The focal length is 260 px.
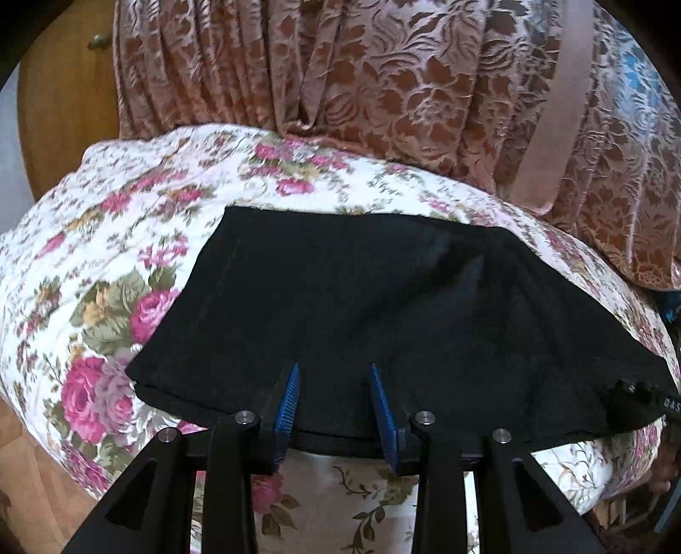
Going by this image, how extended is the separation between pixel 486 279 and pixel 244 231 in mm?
222

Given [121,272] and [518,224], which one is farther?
[518,224]

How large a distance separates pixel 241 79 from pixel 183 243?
0.41 metres

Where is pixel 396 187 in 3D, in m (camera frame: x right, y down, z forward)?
(0.095, -0.169, 0.372)

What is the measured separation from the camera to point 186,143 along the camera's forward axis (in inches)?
16.49

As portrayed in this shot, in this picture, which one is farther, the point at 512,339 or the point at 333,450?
the point at 512,339

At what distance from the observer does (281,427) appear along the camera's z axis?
7.8cm

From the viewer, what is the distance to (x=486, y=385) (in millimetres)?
153

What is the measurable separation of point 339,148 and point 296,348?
1.575 ft

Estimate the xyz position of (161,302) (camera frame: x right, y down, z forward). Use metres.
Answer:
(-0.140, 0.004, 0.178)

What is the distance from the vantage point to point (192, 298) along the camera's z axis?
0.542 ft

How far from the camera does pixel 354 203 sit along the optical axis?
1.035 feet

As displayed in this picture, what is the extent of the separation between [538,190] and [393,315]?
554 mm

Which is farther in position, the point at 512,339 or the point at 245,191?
the point at 245,191

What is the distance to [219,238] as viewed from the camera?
203 mm

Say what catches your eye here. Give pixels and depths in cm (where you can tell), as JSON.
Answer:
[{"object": "floral cover", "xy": [106, 238]}, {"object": "knob", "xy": [98, 41]}, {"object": "black pants", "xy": [365, 307], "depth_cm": 18.0}]

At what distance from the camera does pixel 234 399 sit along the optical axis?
126 mm

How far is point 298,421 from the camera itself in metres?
0.13
